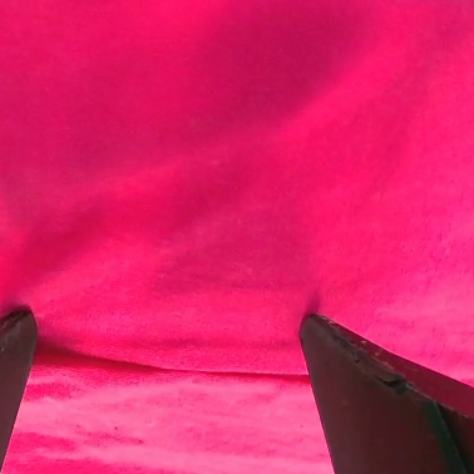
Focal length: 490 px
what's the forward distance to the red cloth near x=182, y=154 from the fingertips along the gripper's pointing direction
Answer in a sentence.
The axial distance from the jaws to the red cloth near x=182, y=154 is 1.1 cm.
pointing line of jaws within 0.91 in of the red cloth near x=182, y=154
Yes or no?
No.
